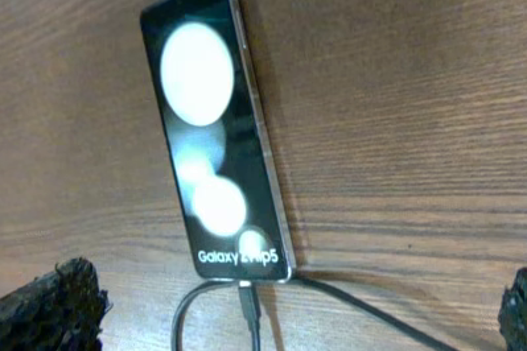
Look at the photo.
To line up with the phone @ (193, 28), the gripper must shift left.
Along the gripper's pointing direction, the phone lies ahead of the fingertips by 0.161 m.
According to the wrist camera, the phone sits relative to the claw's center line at 0.024 m up.
